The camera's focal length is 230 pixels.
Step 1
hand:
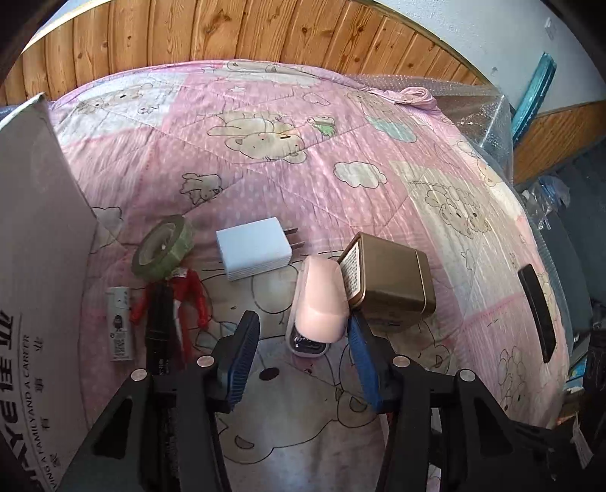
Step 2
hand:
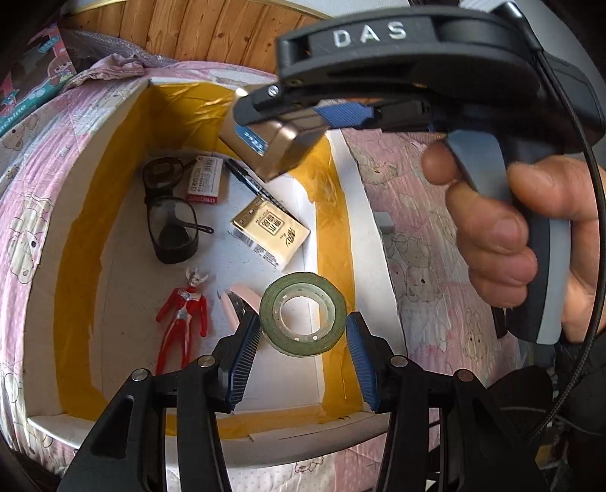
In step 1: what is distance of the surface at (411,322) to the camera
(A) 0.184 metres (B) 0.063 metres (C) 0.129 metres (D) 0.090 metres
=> C
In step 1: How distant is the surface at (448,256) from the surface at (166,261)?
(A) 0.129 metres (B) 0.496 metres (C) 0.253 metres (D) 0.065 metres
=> C
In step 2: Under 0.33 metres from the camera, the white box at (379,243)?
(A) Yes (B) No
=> A
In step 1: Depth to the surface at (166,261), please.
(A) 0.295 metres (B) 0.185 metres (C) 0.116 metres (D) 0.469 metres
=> C
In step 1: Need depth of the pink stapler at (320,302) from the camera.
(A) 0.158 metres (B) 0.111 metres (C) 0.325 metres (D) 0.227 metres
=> B
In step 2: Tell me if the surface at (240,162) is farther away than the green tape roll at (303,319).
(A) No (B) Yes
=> B
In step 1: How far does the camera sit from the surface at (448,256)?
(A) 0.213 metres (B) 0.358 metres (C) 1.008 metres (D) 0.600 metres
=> A
